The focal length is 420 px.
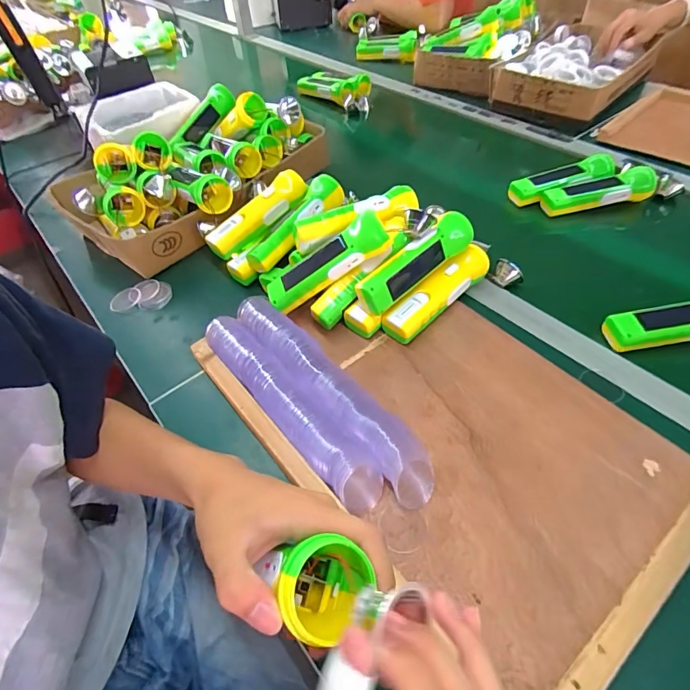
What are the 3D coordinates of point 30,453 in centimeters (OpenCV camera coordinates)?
(-23.2, 8.0, 31.3)

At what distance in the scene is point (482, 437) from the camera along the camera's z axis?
1.403 ft

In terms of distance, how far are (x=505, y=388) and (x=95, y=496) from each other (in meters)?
0.464

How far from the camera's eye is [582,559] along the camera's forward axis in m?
0.348

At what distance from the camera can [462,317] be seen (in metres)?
0.524

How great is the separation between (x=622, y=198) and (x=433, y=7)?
95.8 centimetres

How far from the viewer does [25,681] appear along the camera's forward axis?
0.948 feet

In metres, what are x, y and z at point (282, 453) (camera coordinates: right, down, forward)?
(-0.061, 0.107, 0.418)

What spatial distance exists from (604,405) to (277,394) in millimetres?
339

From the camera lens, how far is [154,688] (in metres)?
0.395

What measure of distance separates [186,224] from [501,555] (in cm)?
56.6

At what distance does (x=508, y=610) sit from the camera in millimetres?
331

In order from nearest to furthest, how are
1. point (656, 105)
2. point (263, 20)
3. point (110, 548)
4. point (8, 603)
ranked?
point (8, 603)
point (110, 548)
point (656, 105)
point (263, 20)

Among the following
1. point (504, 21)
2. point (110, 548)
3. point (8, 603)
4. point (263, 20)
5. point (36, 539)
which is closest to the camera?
point (8, 603)

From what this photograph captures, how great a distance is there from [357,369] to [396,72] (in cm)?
101.5

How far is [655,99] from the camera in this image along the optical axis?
905 mm

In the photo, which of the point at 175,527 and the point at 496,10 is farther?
the point at 496,10

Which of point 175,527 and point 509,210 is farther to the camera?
point 509,210

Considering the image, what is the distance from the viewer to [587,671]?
291 millimetres

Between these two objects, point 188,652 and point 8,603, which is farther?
point 188,652

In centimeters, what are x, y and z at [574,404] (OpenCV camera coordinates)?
(24.0, 6.2, 44.4)

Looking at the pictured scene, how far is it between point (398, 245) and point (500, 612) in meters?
0.379

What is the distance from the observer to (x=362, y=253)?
1.604ft
